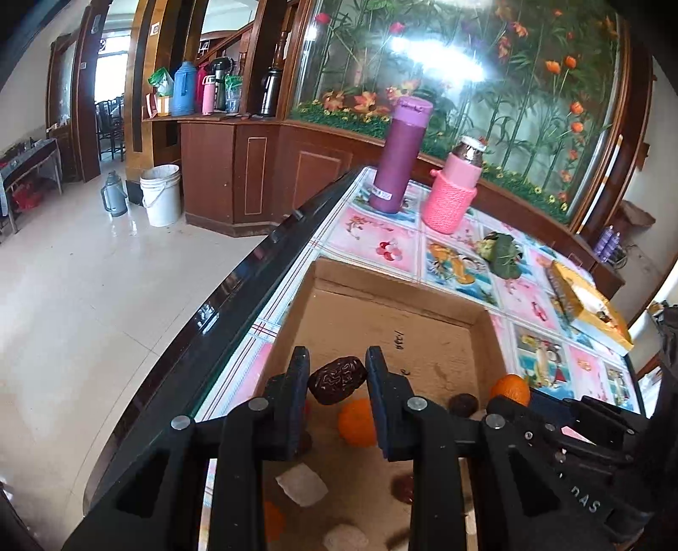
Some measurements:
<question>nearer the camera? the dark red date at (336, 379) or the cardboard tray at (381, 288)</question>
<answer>the dark red date</answer>
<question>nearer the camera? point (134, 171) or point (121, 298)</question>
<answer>point (121, 298)</answer>
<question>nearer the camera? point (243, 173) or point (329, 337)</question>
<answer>point (329, 337)</answer>
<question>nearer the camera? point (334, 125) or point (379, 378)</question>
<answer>point (379, 378)</answer>
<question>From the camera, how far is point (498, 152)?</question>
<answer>1.051 metres</answer>
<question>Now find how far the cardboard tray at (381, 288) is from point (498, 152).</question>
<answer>1.323 metres</answer>
